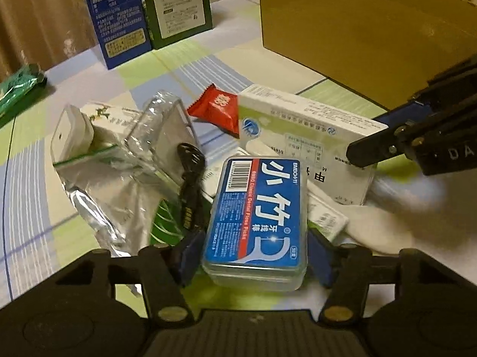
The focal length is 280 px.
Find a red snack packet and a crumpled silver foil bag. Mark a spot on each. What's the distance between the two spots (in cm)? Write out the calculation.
Red snack packet: pixel (217, 108), depth ≈ 28.6 cm
Crumpled silver foil bag: pixel (107, 195), depth ≈ 19.9 cm
Offset across the image ≈ 11.2 cm
Depth offset = 28.6 − 19.9 = 8.7 cm
Distance = √(offset across the image² + depth offset²) = √(11.2² + 8.7²) = 14.2 cm
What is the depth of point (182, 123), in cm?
23.3
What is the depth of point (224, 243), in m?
0.14
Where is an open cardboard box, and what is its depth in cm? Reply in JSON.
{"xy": [372, 29], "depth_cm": 25.5}
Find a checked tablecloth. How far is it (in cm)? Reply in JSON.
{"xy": [31, 211], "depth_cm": 22.8}
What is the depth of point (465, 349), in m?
0.04
